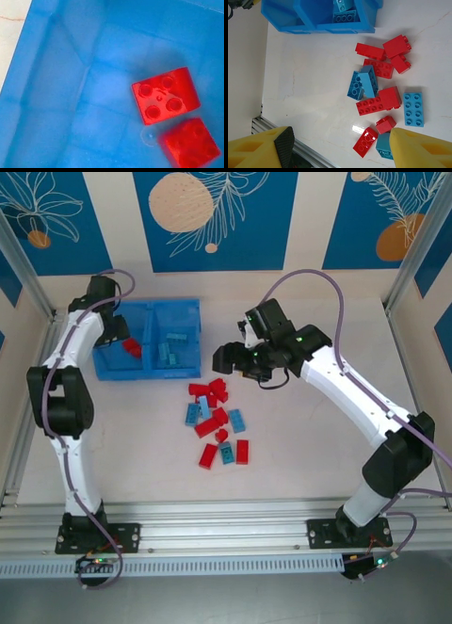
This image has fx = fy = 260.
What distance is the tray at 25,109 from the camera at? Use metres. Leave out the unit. 0.101
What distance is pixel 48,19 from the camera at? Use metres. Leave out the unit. 0.101
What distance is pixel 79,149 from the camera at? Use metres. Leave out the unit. 0.198
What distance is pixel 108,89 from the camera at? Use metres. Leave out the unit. 0.203
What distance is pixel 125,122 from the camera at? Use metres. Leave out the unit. 0.200
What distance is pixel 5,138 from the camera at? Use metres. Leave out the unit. 0.095
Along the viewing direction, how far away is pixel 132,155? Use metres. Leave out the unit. 0.197
